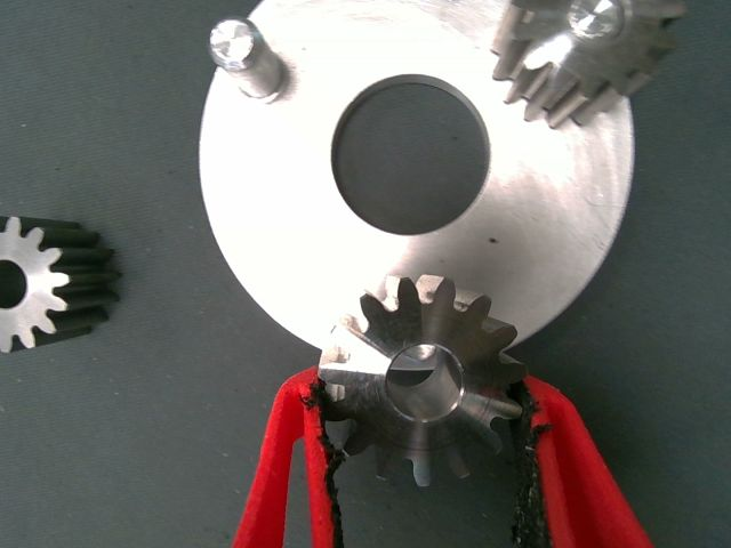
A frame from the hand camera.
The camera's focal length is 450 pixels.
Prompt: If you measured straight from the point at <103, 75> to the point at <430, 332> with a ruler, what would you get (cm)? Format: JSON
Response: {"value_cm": 14.7}

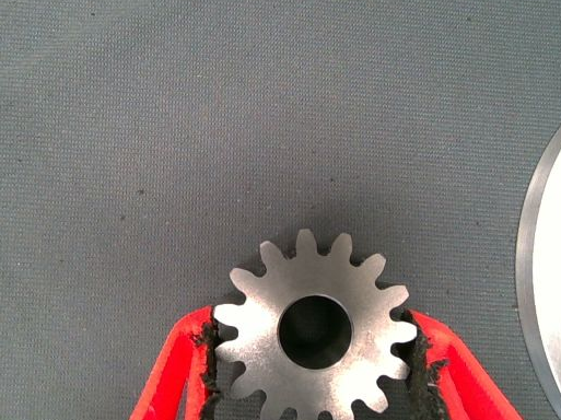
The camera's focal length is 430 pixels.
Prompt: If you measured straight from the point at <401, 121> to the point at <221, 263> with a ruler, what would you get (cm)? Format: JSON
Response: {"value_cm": 6.3}

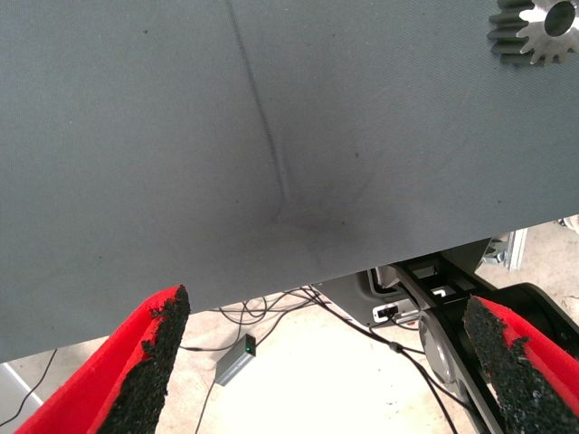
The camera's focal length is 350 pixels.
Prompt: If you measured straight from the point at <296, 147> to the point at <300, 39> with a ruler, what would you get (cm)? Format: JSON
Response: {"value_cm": 5.5}

